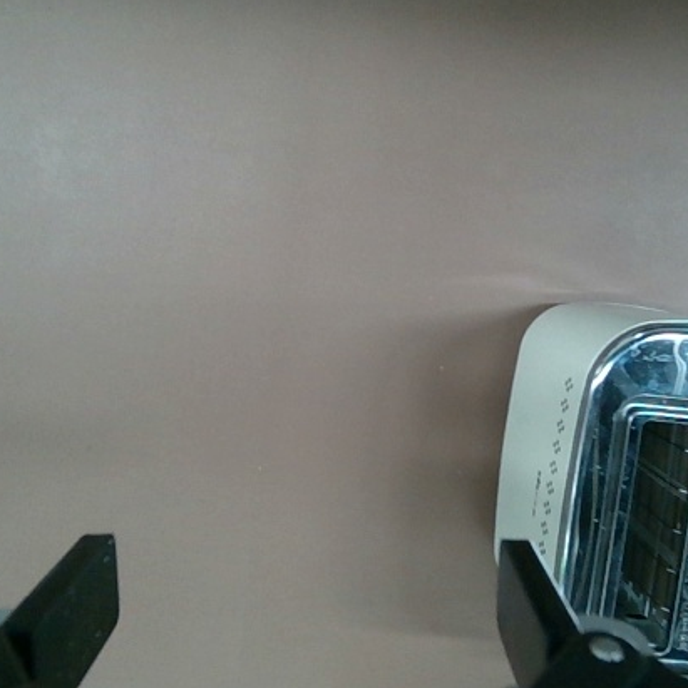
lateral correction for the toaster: right
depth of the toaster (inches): 15.3
